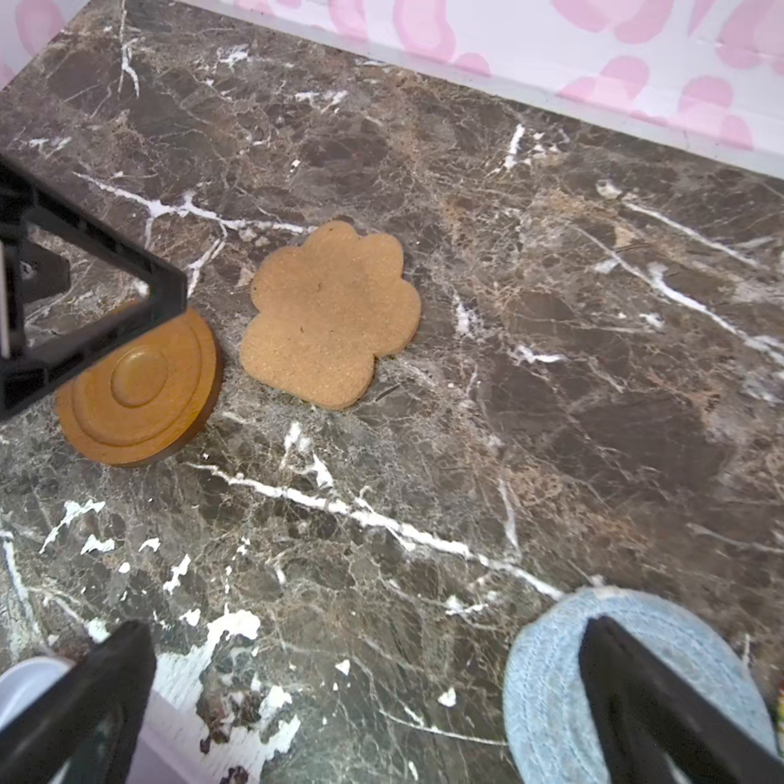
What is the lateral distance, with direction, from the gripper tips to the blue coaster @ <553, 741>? Just about 3.4 inches to the right.
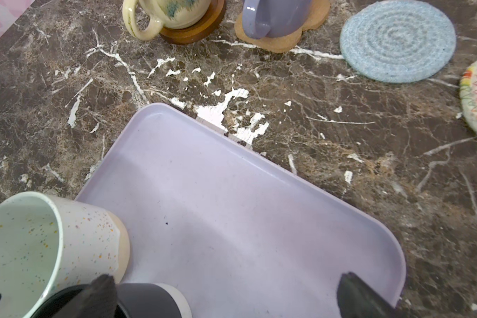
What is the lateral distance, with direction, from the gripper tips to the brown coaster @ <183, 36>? Just about 2.0 inches to the left.
